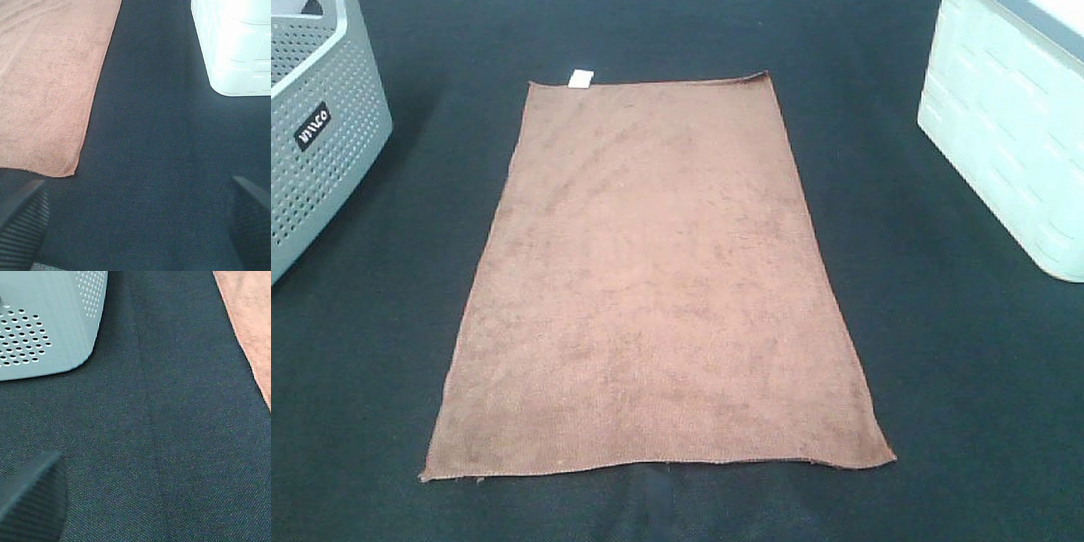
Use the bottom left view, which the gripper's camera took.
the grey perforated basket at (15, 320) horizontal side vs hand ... left
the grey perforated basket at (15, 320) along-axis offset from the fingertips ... 0.29 metres
